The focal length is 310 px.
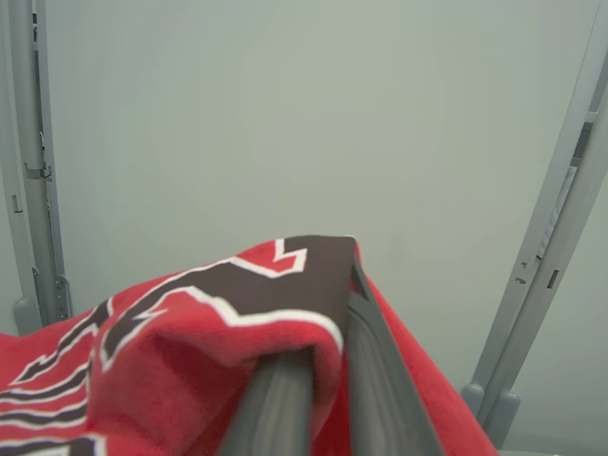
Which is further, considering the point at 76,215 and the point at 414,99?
the point at 76,215

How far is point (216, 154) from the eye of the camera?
0.602m

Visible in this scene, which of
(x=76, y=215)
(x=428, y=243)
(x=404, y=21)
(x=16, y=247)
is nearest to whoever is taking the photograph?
(x=404, y=21)

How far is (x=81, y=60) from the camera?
619 mm

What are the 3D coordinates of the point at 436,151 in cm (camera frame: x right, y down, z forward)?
(21.7, -12.6, 50.0)

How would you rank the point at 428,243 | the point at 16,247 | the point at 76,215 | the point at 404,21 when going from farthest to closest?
1. the point at 76,215
2. the point at 16,247
3. the point at 428,243
4. the point at 404,21

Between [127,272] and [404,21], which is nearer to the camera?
[404,21]

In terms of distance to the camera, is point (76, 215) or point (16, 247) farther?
point (76, 215)

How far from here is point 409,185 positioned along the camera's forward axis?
525 millimetres

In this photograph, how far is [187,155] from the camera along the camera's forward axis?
61.8 cm

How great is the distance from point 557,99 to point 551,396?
21.10 inches

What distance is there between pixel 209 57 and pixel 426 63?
0.359 m

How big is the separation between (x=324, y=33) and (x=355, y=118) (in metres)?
0.135

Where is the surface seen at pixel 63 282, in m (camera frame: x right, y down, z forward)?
(-0.602, 0.136, 0.778)

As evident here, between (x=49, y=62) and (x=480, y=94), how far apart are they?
2.643ft

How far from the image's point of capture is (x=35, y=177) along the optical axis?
0.670 meters

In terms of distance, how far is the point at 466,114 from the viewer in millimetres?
475

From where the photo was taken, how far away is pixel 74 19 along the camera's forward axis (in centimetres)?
59.8

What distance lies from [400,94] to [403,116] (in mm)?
33

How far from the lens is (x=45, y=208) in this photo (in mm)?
716

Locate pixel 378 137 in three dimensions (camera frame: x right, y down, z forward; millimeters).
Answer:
(125, -151, 518)

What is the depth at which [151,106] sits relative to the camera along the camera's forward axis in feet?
2.002

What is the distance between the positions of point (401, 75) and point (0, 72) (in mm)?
704
